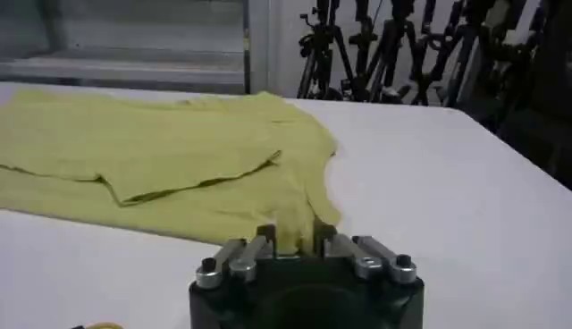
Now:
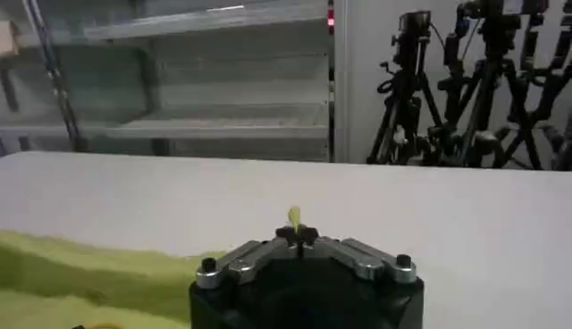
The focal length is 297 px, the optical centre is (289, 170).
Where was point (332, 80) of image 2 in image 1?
[246, 28]
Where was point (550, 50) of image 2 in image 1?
[445, 17]
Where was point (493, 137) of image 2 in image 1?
[396, 93]
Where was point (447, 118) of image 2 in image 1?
[357, 72]
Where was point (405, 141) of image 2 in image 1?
[319, 91]
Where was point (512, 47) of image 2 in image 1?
[412, 11]
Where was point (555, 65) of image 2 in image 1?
[448, 32]
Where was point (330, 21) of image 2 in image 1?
out of view
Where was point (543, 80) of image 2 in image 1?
[439, 44]
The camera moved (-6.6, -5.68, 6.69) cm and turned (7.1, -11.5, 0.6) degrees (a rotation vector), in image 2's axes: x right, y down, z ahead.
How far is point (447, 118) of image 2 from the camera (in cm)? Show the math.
Same point in image 1: (357, 72)
Lens distortion: small
Corrected for the turn = (357, 72) rotated by (-7.1, 11.5, -0.6) degrees = (419, 105)
Parallax in x = 419 - 447 = -28 px
Pixels from centre = 419 - 289 = 130 px
Depth = (focal length * move right - pixels from centre * move ahead) / parallax = (297 * (-6.6) - 130 * 6.69) / (-28) = (-1960.2 - 869.7) / (-28) = -2829.9 / (-28) = 101.1 cm
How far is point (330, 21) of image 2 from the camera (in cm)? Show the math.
Same point in image 1: out of view, so can't triangulate
Estimated depth: about 77.3 cm
